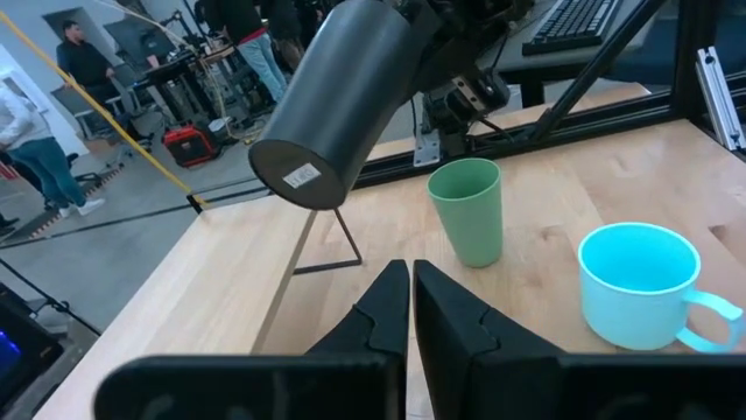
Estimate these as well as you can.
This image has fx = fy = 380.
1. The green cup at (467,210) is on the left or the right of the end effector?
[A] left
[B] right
B
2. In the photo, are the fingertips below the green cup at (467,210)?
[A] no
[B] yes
B
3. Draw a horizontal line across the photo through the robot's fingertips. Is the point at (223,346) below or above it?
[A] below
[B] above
A
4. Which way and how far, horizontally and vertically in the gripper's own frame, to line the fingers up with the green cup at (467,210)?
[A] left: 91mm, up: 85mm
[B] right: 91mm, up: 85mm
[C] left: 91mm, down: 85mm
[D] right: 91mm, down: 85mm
D
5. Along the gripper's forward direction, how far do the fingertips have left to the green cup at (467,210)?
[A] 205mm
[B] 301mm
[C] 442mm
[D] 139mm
B
